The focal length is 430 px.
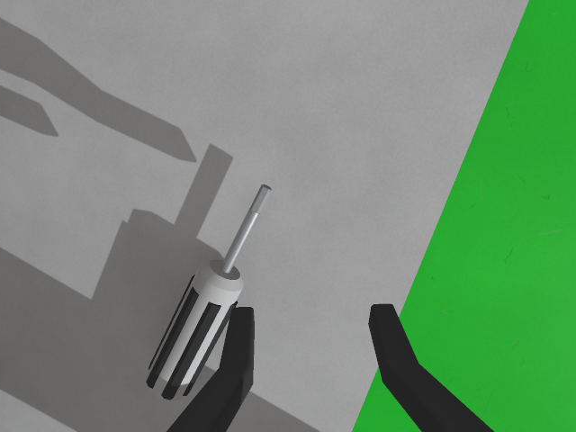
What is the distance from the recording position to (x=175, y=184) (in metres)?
0.170

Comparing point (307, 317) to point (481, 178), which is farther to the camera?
point (307, 317)

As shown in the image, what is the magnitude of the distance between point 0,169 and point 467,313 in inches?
7.99

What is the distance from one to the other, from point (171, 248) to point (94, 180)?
43 mm

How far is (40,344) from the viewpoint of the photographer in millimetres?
204

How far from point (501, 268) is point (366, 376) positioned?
68 millimetres

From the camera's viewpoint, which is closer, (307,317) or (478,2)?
(478,2)

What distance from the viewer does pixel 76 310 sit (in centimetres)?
19.5

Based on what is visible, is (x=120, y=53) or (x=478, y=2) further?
(x=120, y=53)

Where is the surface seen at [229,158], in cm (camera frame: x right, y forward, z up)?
(-2.3, 16.3, 2.2)

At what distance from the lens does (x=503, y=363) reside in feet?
0.547

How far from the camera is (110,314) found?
19.2 centimetres

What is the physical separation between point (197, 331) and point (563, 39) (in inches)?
6.19

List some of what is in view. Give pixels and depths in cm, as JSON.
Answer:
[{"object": "screwdriver", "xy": [201, 317], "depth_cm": 16.1}]

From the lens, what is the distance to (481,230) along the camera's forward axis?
0.155m

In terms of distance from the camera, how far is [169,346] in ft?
0.550

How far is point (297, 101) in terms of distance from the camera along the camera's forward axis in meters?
0.154

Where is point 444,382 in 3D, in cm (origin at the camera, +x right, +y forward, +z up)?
(6.2, 17.3, -6.6)
